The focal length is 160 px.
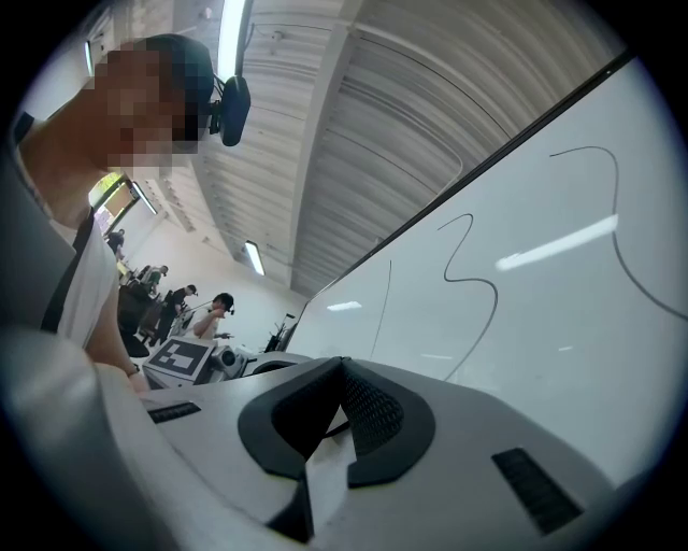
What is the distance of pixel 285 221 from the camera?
265.2 cm

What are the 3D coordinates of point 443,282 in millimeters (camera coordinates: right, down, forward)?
(115, 10, 165)

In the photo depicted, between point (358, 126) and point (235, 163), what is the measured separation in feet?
6.07

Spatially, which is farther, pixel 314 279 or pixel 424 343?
pixel 314 279

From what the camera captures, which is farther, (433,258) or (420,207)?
(420,207)

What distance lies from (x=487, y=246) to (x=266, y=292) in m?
5.16

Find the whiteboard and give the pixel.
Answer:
(558, 323)

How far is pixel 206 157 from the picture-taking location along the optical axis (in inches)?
73.57

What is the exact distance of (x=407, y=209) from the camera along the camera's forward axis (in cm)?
171.6

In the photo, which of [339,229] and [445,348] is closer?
[445,348]

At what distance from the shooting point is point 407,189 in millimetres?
1526

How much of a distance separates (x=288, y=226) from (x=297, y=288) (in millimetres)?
2639

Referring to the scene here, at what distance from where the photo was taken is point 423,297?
0.18 m

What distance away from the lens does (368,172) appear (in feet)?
5.01

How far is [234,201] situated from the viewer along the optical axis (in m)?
2.63

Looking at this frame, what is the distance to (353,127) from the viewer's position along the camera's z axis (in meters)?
1.18

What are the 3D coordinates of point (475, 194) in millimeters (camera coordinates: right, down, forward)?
(178, -105, 167)

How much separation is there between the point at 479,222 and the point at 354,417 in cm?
21.8
